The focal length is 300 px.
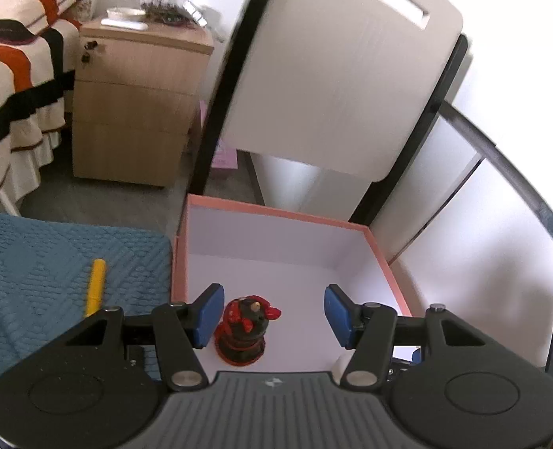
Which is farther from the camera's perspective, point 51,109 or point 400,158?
point 51,109

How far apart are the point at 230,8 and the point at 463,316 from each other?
1.29 meters

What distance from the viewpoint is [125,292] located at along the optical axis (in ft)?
1.19

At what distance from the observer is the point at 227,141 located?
376mm

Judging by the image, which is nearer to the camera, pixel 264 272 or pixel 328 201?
pixel 264 272

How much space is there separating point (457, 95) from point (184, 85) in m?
0.73

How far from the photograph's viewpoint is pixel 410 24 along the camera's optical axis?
0.31m

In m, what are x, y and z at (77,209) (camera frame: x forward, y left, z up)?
(0.855, 0.686, 0.050)

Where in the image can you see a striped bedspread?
(3,81)

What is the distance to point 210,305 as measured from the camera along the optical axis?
114 mm

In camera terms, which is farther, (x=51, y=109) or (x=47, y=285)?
(x=51, y=109)

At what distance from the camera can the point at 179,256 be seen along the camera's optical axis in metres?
0.36

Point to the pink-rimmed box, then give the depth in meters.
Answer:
(276,211), 0.434 meters

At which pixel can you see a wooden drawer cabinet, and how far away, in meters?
(133, 108), 0.790 meters

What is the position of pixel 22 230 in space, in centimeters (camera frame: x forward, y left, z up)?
(34.1, 40.3, -1.1)

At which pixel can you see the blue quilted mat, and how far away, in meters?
[38, 258], 0.329 meters

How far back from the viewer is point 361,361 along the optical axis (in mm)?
68

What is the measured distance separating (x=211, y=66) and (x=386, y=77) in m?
0.98

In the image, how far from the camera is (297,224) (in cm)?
45.5

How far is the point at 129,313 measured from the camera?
341 millimetres

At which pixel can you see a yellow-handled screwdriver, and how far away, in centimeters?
(96,286), 33.2 centimeters

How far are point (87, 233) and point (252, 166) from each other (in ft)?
3.21
